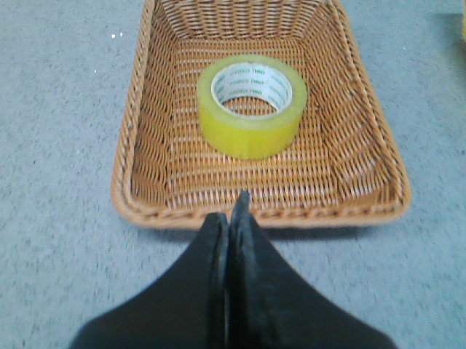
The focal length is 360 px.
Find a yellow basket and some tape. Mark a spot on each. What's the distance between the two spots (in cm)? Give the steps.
Yellow basket: at (340, 174), depth ≈ 35.8 cm
Tape: at (242, 136), depth ≈ 33.7 cm
Offset in the image plane ≈ 10.6 cm
Depth offset = 35.8 - 33.7 = 2.1 cm
Total distance = √(offset in the image plane² + depth offset²) = √(10.6² + 2.1²) = 10.8 cm
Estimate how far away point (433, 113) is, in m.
0.442
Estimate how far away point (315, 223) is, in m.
0.273
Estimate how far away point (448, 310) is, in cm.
30.1
